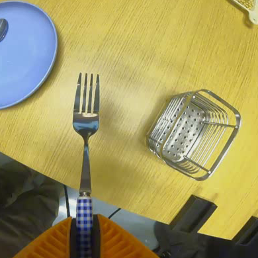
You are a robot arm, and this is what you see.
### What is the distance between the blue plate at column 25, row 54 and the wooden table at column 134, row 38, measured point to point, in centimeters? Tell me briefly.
About 18.0 cm.

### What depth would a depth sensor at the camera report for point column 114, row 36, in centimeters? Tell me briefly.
Depth: 32.6 cm.

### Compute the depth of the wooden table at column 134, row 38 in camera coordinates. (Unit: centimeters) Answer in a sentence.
I'd say 32.9 cm.

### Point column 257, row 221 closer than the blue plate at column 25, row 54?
no

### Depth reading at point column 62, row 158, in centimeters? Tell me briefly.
Around 33.0 cm.

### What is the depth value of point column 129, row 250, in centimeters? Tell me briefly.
Approximately 9.4 cm.

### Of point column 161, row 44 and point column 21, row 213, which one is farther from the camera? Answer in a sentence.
That would be point column 21, row 213.

